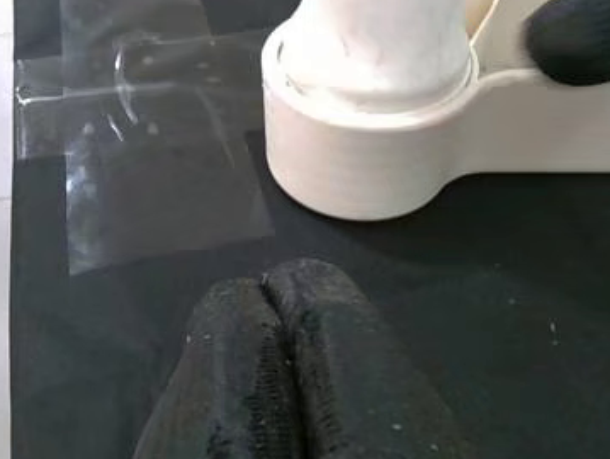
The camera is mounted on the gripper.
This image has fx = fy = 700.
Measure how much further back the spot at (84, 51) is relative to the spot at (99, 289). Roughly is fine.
~9 centimetres
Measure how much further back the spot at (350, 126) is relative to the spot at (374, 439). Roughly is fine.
~16 centimetres
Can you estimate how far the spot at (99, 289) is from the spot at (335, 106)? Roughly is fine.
~10 centimetres
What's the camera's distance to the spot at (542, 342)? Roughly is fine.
~24 centimetres
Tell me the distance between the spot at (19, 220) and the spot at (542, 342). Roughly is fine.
~19 centimetres
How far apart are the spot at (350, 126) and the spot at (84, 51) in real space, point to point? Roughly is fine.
~17 centimetres
